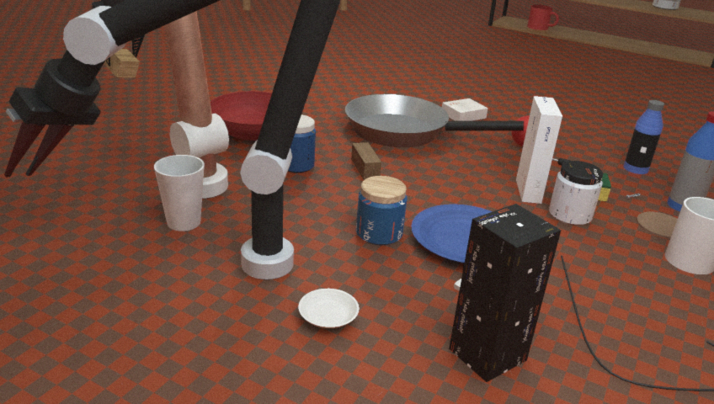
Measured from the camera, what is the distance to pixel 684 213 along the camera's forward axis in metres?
1.031

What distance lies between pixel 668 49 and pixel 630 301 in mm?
1644

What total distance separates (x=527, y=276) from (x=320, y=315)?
297 mm

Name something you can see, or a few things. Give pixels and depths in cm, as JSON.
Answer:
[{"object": "cup", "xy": [181, 190], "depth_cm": 101.0}, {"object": "box", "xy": [465, 110], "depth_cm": 155.2}, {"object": "jar", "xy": [381, 209], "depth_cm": 101.7}]

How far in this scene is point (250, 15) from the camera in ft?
7.686

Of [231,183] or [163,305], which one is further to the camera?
[231,183]

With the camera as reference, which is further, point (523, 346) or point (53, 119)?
point (53, 119)

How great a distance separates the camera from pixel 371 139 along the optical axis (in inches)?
55.49

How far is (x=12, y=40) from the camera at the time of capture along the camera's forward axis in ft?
6.208

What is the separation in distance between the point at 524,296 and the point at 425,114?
0.848 metres

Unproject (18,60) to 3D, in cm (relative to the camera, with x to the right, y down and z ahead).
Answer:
(-92.8, -38.9, 174.5)

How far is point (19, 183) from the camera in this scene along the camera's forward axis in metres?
1.157

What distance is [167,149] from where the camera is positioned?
4.334ft

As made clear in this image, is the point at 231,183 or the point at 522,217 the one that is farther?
the point at 231,183

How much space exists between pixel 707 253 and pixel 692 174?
8.82 inches

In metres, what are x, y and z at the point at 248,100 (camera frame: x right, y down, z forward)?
(-0.252, -0.236, 1.479)

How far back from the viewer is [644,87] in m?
1.902

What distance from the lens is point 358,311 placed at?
87.7cm
